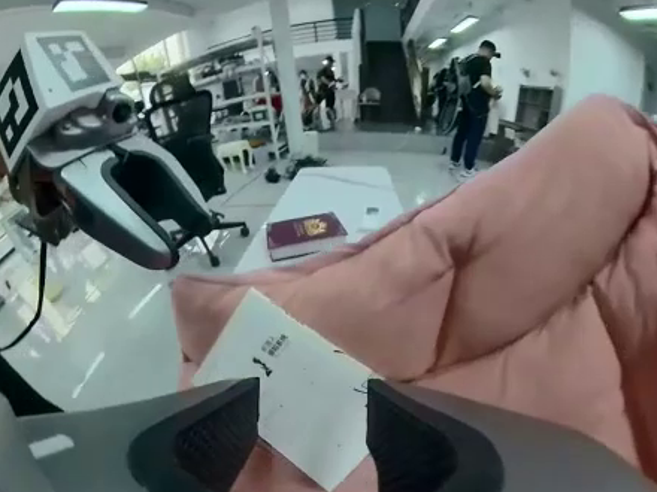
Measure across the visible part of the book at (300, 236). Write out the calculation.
Real span ≈ 21.5 cm
Opposite edges: (268, 243), (344, 228)
Span in pixels = √((344 − 268)² + (243 − 228)²) = 77 px
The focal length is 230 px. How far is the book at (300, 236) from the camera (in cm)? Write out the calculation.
Depth = focal length × real span ÷ span in pixels = 230 × 21.5 ÷ 77 = 64.2 cm
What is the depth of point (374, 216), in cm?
71.6
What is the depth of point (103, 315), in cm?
108.2
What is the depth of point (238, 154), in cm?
288.3
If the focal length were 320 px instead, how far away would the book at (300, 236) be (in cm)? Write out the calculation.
Depth = focal length × real span ÷ span in pixels = 320 × 21.5 ÷ 77 = 89.4 cm
